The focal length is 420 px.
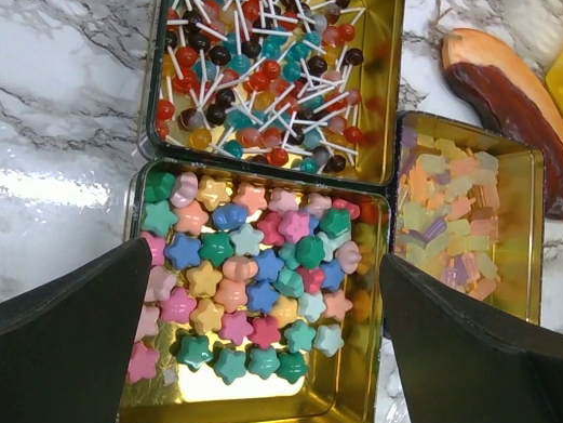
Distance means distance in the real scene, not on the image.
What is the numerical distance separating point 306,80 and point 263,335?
0.190m

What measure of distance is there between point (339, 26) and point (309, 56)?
39mm

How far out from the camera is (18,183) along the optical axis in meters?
0.246

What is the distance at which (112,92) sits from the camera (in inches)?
10.65

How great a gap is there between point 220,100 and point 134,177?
0.256ft

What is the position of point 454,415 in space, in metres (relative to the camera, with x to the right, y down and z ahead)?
(0.035, 0.041, 0.085)

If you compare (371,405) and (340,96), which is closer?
(371,405)

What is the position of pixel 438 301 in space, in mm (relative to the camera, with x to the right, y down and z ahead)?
(36, 20, 96)

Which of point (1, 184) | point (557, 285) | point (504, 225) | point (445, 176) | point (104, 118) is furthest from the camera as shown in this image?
point (557, 285)

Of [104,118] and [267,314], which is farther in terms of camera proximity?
[267,314]

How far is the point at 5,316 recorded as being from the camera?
0.089 meters

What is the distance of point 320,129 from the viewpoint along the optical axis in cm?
32.8

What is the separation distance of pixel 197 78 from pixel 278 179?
0.296ft

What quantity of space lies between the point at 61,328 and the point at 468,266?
1.221 feet

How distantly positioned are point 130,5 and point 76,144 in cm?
10.0

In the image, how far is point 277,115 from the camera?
0.973ft

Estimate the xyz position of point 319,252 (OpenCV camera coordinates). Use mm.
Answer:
(27, 29, 299)

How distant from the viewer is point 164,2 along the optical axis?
240 millimetres

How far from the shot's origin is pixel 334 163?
12.80 inches

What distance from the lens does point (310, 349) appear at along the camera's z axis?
0.318 metres

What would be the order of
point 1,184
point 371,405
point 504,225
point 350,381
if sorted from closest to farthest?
point 1,184, point 371,405, point 350,381, point 504,225

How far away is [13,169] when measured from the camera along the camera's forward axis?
24.5 centimetres

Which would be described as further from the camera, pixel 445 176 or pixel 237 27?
pixel 445 176
